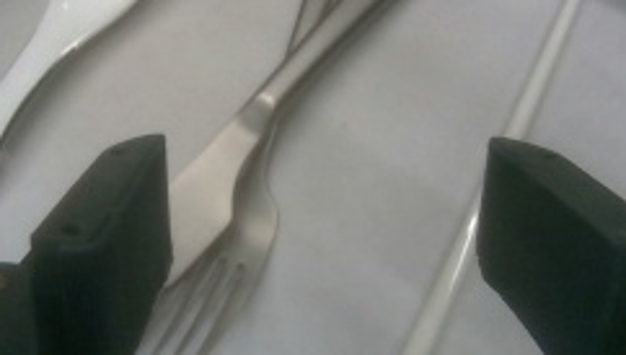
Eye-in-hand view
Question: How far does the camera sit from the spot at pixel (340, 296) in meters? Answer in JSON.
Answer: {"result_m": 0.167}

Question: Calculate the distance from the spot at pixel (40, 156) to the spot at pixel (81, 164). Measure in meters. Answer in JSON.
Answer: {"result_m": 0.016}

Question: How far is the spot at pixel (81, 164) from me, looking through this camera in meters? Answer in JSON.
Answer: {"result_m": 0.185}

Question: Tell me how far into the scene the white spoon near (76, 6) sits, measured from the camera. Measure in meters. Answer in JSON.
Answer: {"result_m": 0.193}

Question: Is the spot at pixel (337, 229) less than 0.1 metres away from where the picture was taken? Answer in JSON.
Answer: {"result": false}

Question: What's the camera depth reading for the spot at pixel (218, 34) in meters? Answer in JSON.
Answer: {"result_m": 0.197}

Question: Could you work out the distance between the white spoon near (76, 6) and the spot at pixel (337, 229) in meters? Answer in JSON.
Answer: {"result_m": 0.122}

